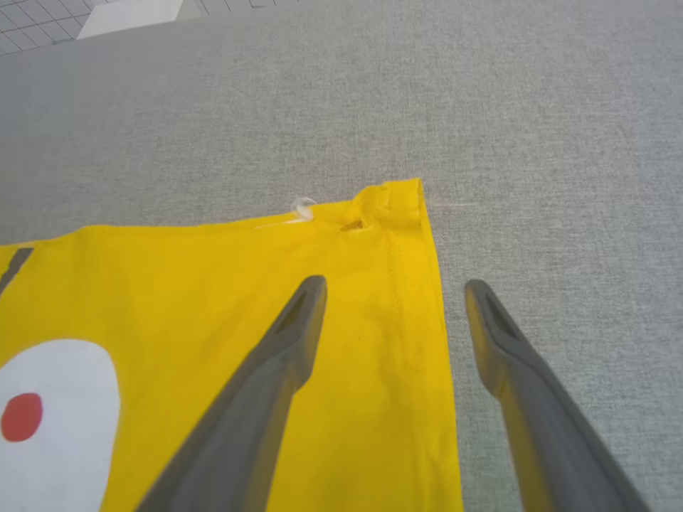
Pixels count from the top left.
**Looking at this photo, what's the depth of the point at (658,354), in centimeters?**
12.4 cm

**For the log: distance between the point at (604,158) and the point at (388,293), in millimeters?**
126 mm

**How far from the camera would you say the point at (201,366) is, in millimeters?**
156 mm

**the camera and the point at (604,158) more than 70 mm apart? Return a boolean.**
true

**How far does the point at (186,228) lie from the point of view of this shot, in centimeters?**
18.3 cm

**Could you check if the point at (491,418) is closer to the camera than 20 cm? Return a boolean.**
true

